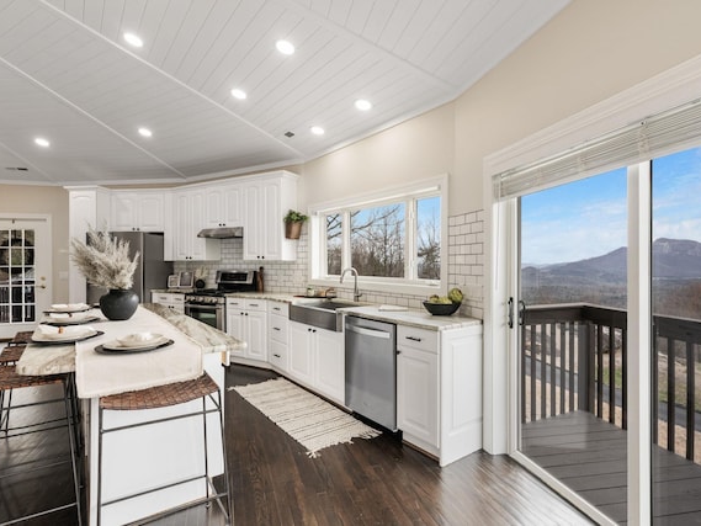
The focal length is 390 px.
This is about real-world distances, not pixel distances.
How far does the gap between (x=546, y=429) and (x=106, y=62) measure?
4724mm

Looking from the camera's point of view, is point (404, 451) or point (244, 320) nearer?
point (404, 451)

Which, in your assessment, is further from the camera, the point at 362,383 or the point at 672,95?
the point at 362,383

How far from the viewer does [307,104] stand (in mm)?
3759

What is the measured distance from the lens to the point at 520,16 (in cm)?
228

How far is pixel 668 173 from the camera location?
5.59 ft

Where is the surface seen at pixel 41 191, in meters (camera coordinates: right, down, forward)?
(-5.33, -1.23, 6.61)

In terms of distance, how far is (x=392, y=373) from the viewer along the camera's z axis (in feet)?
9.47

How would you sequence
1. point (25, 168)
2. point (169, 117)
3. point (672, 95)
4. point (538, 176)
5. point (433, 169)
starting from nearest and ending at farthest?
1. point (672, 95)
2. point (538, 176)
3. point (433, 169)
4. point (169, 117)
5. point (25, 168)

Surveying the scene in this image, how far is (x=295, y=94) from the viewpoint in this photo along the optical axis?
364 centimetres

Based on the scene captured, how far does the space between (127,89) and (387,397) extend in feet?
13.0

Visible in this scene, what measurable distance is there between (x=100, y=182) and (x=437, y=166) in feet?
19.4

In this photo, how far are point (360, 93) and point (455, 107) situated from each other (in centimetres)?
83

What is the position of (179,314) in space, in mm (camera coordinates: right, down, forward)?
(-1363, 412, 3066)

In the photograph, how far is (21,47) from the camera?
3.55 m

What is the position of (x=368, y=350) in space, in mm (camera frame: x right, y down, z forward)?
(146, 698, 3099)

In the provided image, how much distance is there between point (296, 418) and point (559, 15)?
3347 mm

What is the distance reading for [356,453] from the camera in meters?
2.70

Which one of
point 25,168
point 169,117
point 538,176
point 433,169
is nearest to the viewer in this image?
point 538,176

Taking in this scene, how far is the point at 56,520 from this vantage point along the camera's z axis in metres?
1.97

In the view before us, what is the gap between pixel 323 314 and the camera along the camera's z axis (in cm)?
361

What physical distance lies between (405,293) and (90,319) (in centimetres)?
253

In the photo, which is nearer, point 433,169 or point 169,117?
point 433,169
